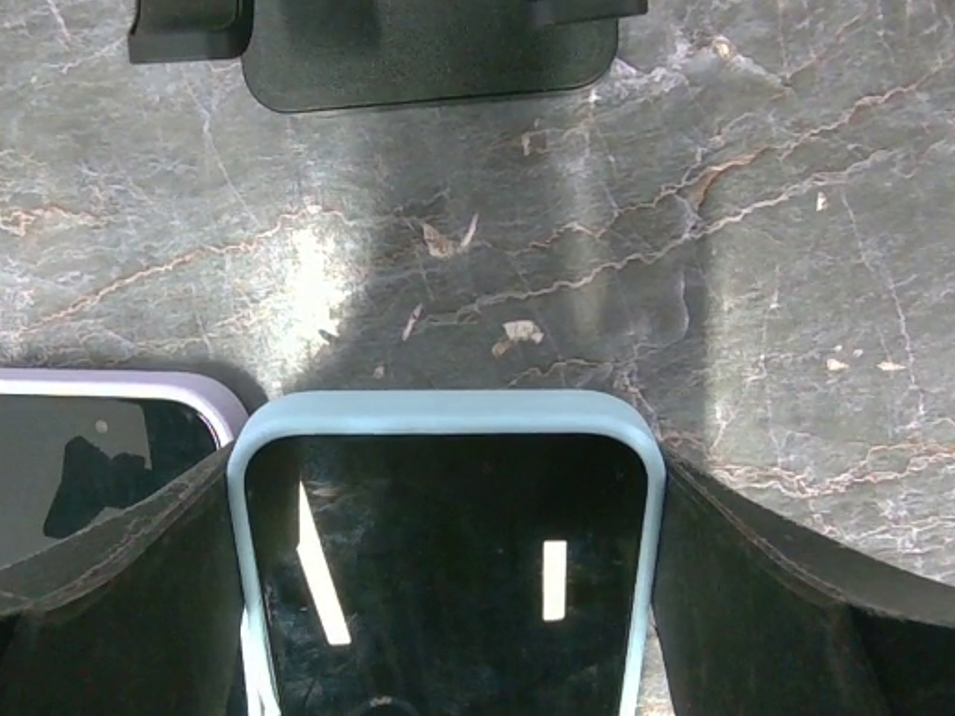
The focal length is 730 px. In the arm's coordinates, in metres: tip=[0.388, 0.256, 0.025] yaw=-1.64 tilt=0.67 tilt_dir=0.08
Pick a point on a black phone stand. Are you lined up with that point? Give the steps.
Black phone stand: pixel (389, 4)
Going straight down, the gripper lands at: (450, 457)
Offset right in the image ≈ -0.011 m
Offset up in the image ≈ 0.086 m
Image right, in the arm's axes = (cos(yaw), sin(yaw)) = (cos(-1.64), sin(-1.64)) = (-0.069, -0.998)
Image up, in the arm's axes = (-sin(yaw), cos(yaw)) = (0.998, -0.069)
Move = offset right · image right + offset up · image up = -0.011 · (-0.069, -0.998) + 0.086 · (0.998, -0.069) = (0.087, 0.005) m
New position = tip + move = (0.388, 0.256) + (0.087, 0.005) = (0.475, 0.261) m
Distance to move = √(0.087² + 0.005²) = 0.087 m
Lined up (within 0.02 m)? 0.087 ≥ 0.02, so no
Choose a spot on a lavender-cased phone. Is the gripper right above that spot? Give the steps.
Lavender-cased phone: pixel (45, 467)
Going straight down, the gripper lands at: (450, 457)
Offset right in the image ≈ -0.089 m
Offset up in the image ≈ -0.005 m
Image right, in the arm's axes = (cos(yaw), sin(yaw)) = (cos(-1.64), sin(-1.64)) = (-0.069, -0.998)
Image up, in the arm's axes = (-sin(yaw), cos(yaw)) = (0.998, -0.069)
Move = offset right · image right + offset up · image up = -0.089 · (-0.069, -0.998) + (-0.005) · (0.998, -0.069) = (0.001, 0.089) m
New position = tip + move = (0.388, 0.256) + (0.001, 0.089) = (0.389, 0.345) m
Distance to move = √(0.001² + 0.089²) = 0.089 m
Lined up (within 0.02 m)? 0.089 ≥ 0.02, so no
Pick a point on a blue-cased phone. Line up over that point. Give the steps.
Blue-cased phone: pixel (445, 633)
Going straight down, the gripper lands at: (450, 457)
Offset right in the image ≈ 0.000 m
Offset up in the image ≈ -0.031 m
Image right, in the arm's axes = (cos(yaw), sin(yaw)) = (cos(-1.64), sin(-1.64)) = (-0.069, -0.998)
Image up, in the arm's axes = (-sin(yaw), cos(yaw)) = (0.998, -0.069)
Move = offset right · image right + offset up · image up = 0.000 · (-0.069, -0.998) + (-0.031) · (0.998, -0.069) = (-0.031, 0.002) m
New position = tip + move = (0.388, 0.256) + (-0.031, 0.002) = (0.357, 0.258) m
Distance to move = √((-0.031)² + 0.002²) = 0.031 m
Lined up already (within 0.02 m)? 0.031 ≥ 0.02, so no
